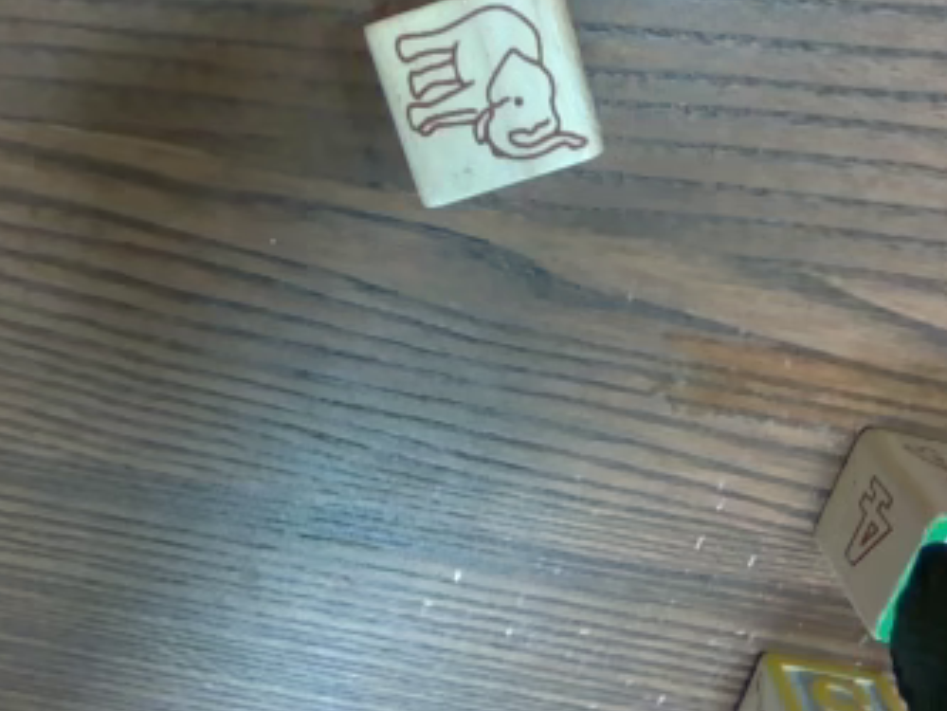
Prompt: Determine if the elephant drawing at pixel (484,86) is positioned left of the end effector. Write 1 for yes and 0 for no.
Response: 0

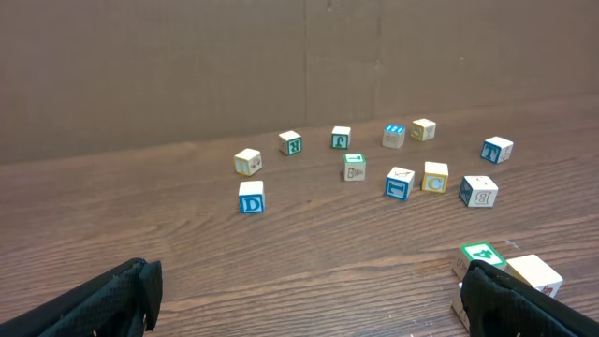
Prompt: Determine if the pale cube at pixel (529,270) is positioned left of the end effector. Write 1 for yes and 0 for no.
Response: 0

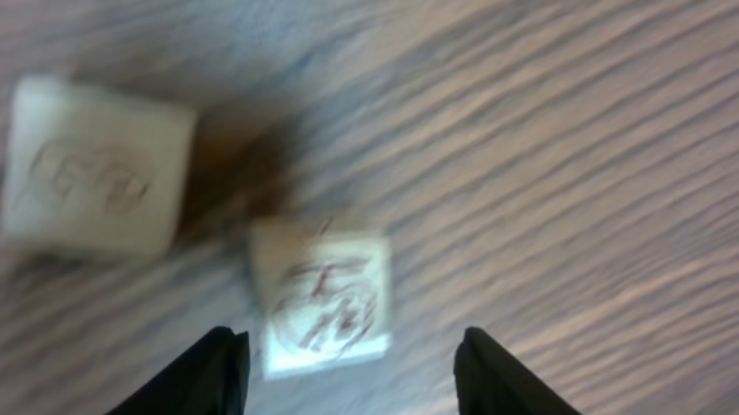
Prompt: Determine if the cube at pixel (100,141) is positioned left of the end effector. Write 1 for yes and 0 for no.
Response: 1

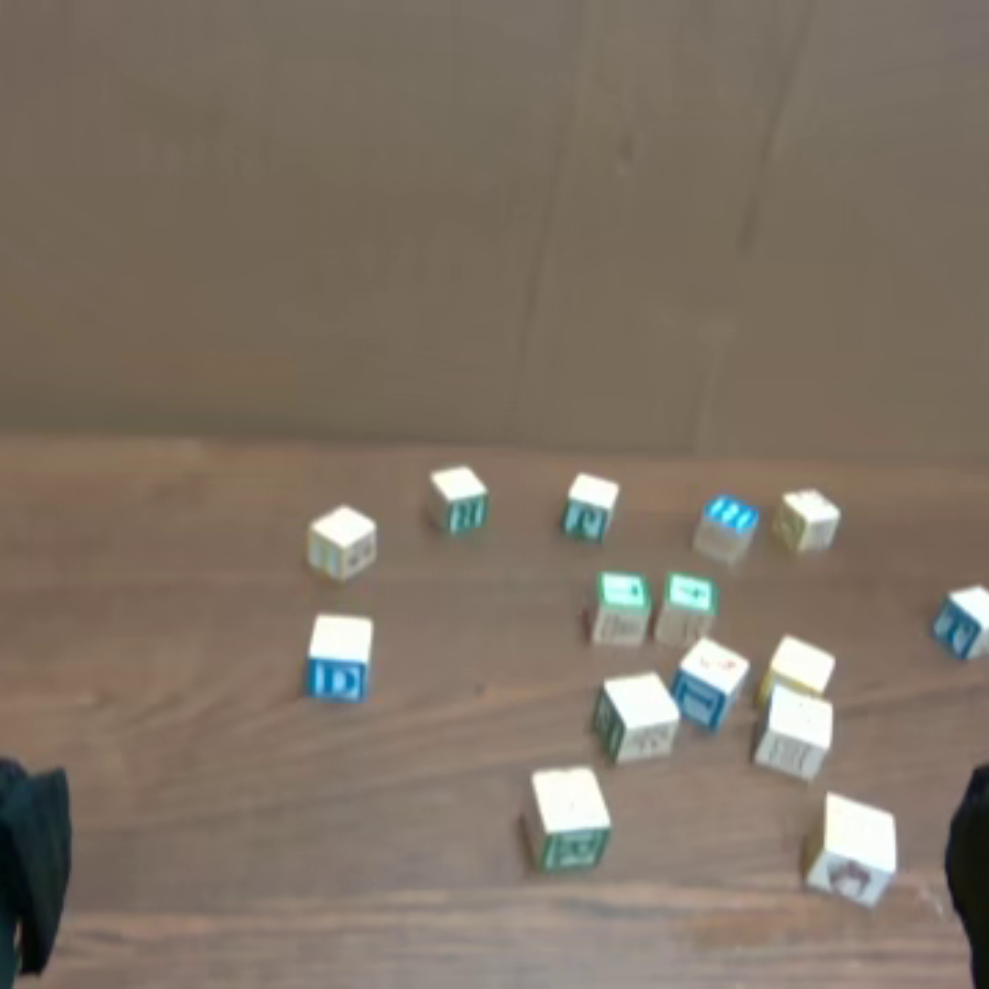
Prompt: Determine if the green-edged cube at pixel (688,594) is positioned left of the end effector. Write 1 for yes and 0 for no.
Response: 0

